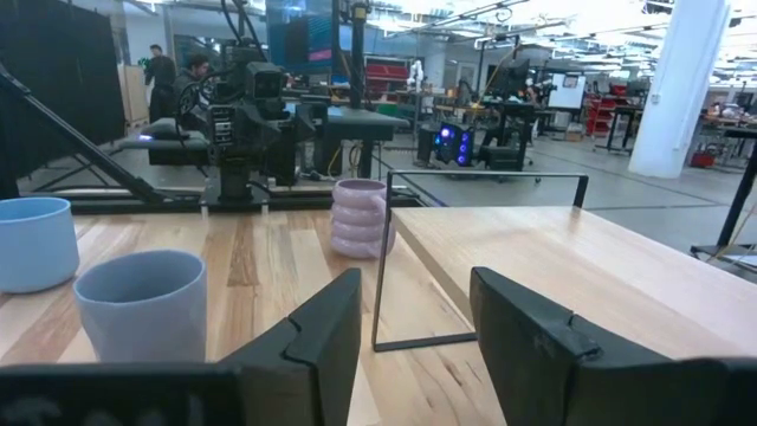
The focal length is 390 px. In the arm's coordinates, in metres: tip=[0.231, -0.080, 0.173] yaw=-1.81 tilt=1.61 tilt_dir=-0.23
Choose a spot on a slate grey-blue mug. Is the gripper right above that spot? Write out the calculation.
Slate grey-blue mug: pixel (150, 336)
Going straight down, the gripper lands: below the image
Offset right in the image ~ -0.159 m
Offset up in the image ~ 0.134 m
Image right, in the arm's axes = (cos(yaw), sin(yaw)) = (cos(-1.81), sin(-1.81)) = (-0.237, -0.972)
Image up, in the arm's axes = (-sin(yaw), cos(yaw)) = (0.972, -0.237)
Move = offset right * image right + offset up * image up = -0.159 * (-0.237, -0.972) + 0.134 * (0.972, -0.237) = (0.168, 0.123) m
Target = tip + move = (0.231, -0.080) + (0.168, 0.123) = (0.399, 0.043) m
Length of the move = sqrt(0.168**2 + 0.123**2) = 0.208 m
Lined up (within 0.02 m)? 0.208 >= 0.02, so no
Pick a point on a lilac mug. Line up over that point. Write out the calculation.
Lilac mug: pixel (358, 208)
Going straight down, the gripper lands: below the image
Offset right in the image ~ -0.027 m
Offset up in the image ~ 0.418 m
Image right, in the arm's axes = (cos(yaw), sin(yaw)) = (cos(-1.81), sin(-1.81)) = (-0.237, -0.972)
Image up, in the arm's axes = (-sin(yaw), cos(yaw)) = (0.972, -0.237)
Move = offset right * image right + offset up * image up = -0.027 * (-0.237, -0.972) + 0.418 * (0.972, -0.237) = (0.413, -0.073) m
Target = tip + move = (0.231, -0.080) + (0.413, -0.073) = (0.644, -0.153) m
Length of the move = sqrt(0.413**2 + (-0.073)**2) = 0.419 m
Lined up to begin with (within 0.02 m)? 0.419 >= 0.02, so no
